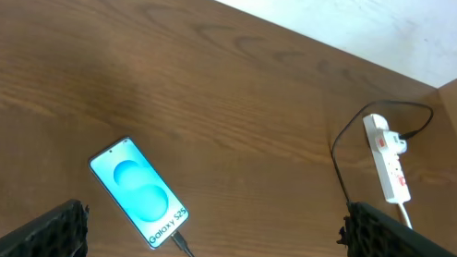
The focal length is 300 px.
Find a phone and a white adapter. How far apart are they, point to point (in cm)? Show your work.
Phone: pixel (140, 191), depth ≈ 40.8 cm
White adapter: pixel (386, 144), depth ≈ 64.9 cm
Gap in the image plane ≈ 47.5 cm
Depth gap = 64.9 - 40.8 = 24.1 cm
Distance = √(gap in the image plane² + depth gap²) = √(47.5² + 24.1²) = 53.3 cm
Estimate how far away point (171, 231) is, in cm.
40.3
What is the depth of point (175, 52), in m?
0.553
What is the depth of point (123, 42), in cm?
51.0
